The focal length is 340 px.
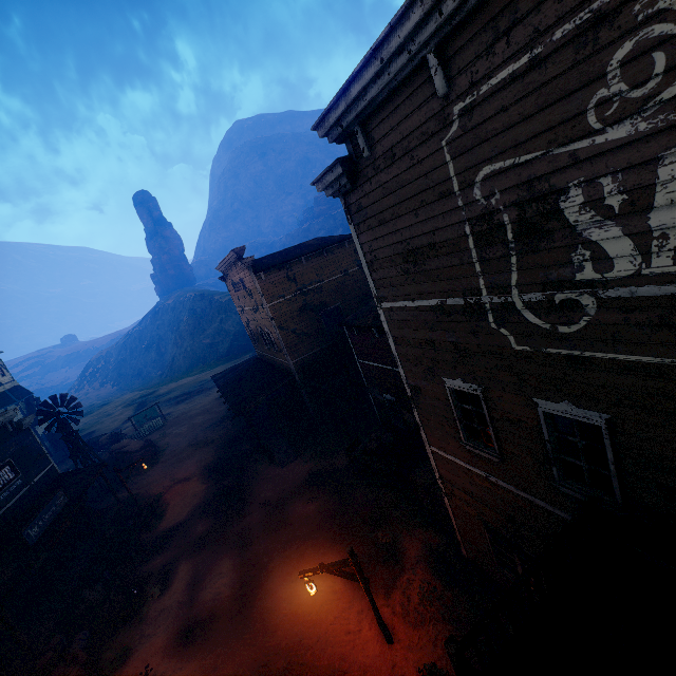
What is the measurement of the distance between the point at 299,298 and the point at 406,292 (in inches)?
619

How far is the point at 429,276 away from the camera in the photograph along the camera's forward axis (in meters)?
6.17

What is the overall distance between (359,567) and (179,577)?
34.7ft

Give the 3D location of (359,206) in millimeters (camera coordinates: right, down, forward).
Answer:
(451, -2740, 7043)

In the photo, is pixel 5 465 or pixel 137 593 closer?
pixel 137 593

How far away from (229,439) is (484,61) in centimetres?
2743

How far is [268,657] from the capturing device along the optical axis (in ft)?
33.9

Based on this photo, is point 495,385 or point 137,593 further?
point 137,593

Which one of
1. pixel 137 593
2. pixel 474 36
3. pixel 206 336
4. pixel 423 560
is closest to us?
pixel 474 36

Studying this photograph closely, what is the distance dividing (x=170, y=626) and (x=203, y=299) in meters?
64.7

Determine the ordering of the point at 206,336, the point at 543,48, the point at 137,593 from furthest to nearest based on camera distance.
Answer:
the point at 206,336 > the point at 137,593 > the point at 543,48

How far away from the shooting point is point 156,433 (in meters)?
35.0

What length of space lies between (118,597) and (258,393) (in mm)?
11524

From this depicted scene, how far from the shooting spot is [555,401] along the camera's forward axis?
502 cm

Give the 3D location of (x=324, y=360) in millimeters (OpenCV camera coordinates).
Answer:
(-906, 1558, 23188)

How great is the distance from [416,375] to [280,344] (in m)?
15.2

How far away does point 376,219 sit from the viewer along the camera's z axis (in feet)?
22.2

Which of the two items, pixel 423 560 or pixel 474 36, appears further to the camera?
pixel 423 560

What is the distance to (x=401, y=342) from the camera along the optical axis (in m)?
7.90

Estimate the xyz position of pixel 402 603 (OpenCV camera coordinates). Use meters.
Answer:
(2.00, 8.17, 10.40)

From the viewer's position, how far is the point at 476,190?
4656 mm

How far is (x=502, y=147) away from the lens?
13.5ft

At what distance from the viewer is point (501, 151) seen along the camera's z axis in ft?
13.6
